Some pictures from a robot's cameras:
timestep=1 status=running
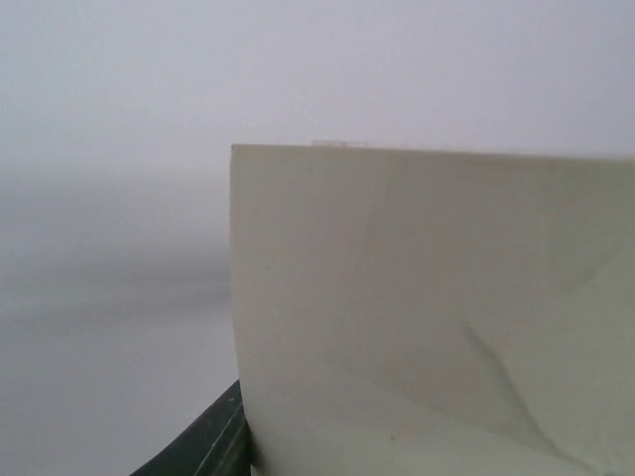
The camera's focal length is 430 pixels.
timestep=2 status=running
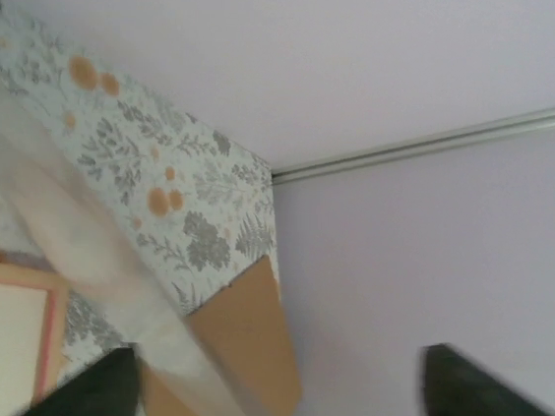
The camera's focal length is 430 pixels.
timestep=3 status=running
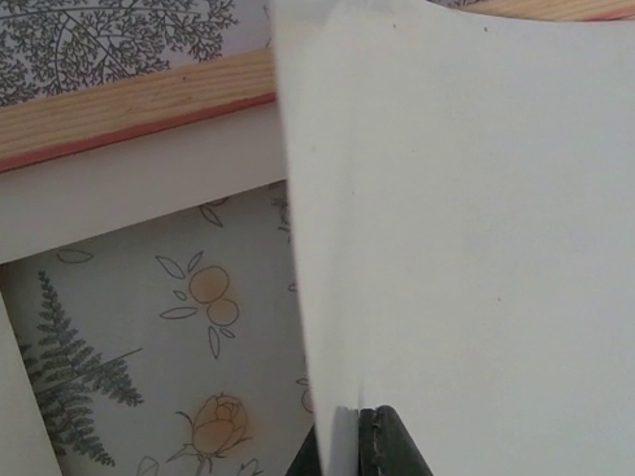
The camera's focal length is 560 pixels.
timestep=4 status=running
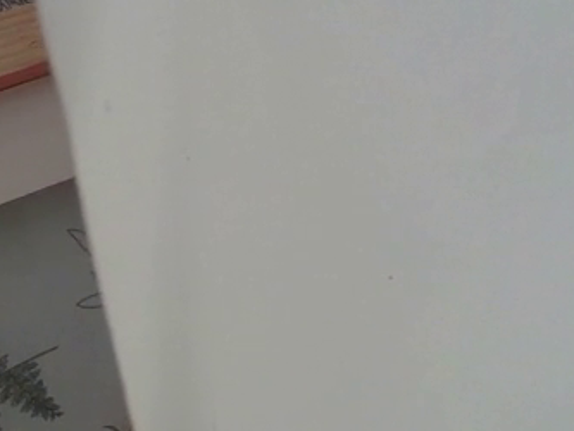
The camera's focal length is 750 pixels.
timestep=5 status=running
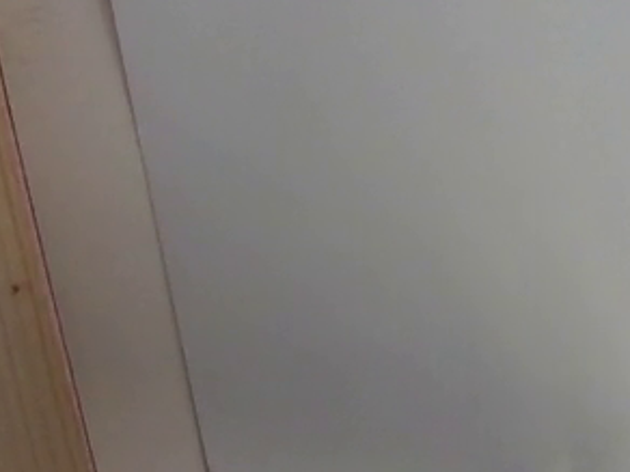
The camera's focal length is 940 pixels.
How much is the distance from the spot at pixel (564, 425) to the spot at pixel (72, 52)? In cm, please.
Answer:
7.3 centimetres
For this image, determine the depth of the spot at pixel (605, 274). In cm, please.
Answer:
11.8 centimetres
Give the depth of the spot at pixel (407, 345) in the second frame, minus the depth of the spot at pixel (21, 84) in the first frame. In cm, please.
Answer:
64.8 centimetres
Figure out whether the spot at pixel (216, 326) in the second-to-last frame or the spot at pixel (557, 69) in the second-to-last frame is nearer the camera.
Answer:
the spot at pixel (216, 326) in the second-to-last frame
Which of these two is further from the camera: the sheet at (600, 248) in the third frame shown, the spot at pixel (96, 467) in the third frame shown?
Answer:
the sheet at (600, 248) in the third frame shown
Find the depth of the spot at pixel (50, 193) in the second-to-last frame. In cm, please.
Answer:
17.9 centimetres
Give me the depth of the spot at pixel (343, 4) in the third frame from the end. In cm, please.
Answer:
18.4 centimetres
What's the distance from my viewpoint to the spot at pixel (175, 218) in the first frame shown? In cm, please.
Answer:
22.4 centimetres
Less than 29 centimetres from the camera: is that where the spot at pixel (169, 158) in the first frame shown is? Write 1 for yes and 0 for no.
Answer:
1
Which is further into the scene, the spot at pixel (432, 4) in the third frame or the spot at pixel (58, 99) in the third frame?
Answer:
the spot at pixel (432, 4) in the third frame
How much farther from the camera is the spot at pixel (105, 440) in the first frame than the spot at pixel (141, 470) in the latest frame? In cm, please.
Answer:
19.0 centimetres
